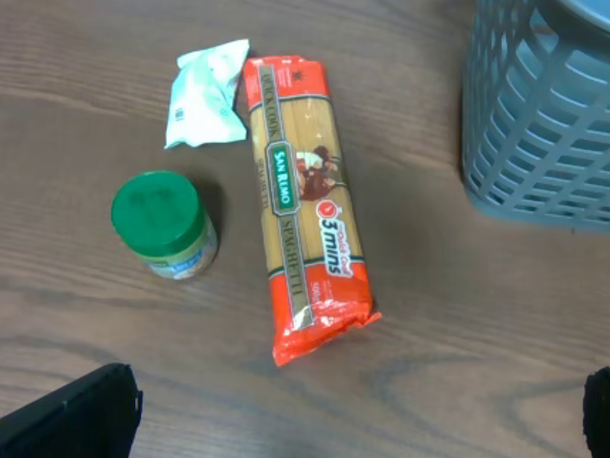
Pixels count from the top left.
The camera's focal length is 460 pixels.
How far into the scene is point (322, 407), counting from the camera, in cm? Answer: 38.4 cm
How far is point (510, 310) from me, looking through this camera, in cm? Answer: 41.3 cm
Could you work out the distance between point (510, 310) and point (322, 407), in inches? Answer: 7.6 in
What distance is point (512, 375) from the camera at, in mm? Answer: 390 mm
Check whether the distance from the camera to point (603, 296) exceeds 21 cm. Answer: yep
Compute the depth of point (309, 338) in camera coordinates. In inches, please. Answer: 15.1 in
